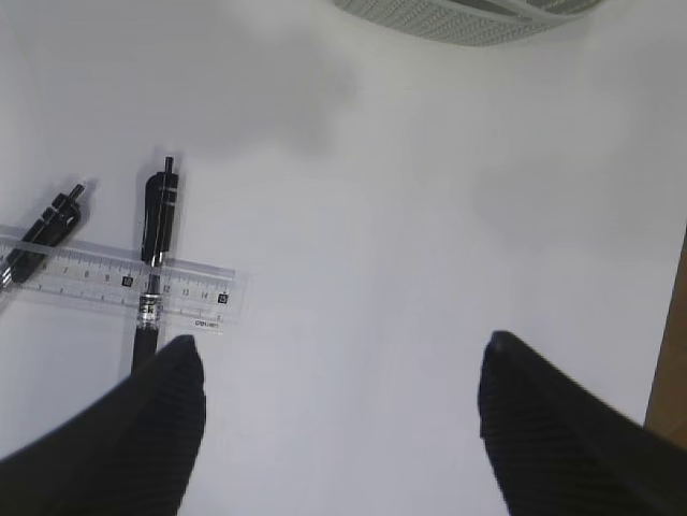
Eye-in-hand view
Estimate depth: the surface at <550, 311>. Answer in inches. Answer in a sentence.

In this image, the depth of the surface at <550, 311> is roughly 14.0 in.

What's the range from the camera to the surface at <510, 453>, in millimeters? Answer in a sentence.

From the viewpoint of this photo, the surface at <510, 453> is 103 mm away.

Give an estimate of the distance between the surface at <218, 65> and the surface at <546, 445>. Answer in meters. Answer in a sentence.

The estimated distance from the surface at <546, 445> to the surface at <218, 65> is 0.268 m.

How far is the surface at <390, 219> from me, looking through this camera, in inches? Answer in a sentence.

The camera is separated from the surface at <390, 219> by 12.8 in.

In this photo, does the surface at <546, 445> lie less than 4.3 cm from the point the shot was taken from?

no

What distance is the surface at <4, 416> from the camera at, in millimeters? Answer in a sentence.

Along the camera's viewing axis, the surface at <4, 416> is 278 mm out.

